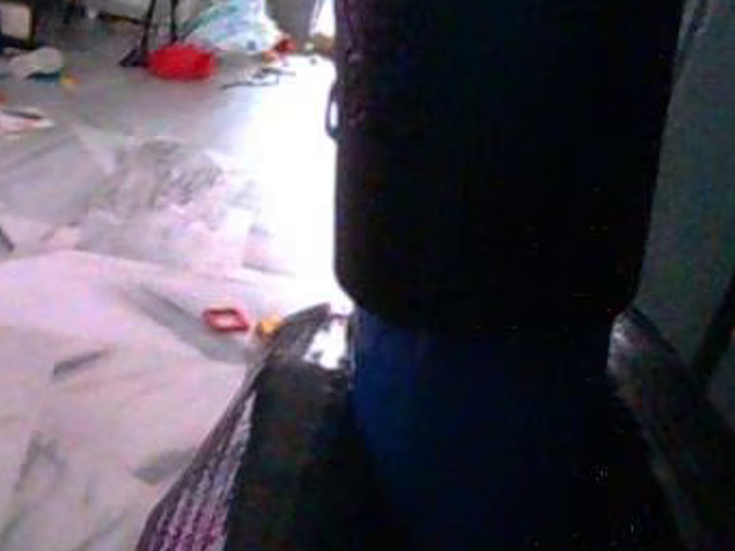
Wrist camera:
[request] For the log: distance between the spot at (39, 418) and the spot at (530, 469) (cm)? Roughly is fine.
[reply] 124 centimeters
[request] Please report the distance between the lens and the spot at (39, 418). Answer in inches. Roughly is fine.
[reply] 47 inches
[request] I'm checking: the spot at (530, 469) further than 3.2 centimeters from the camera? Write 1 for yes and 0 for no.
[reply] 1
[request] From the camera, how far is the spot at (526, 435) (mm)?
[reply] 64 millimeters
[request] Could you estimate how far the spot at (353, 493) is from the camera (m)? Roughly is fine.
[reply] 0.06 meters
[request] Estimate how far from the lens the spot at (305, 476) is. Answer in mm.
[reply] 61 millimeters
